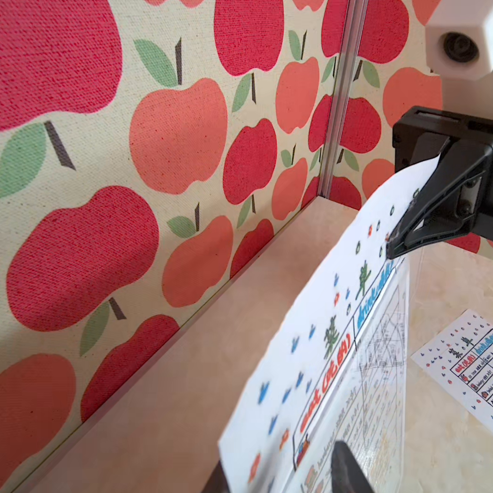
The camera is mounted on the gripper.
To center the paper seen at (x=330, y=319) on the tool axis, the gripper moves 1.5cm to the right and 2.5cm up.
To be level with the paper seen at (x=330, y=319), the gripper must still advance 3.1cm.
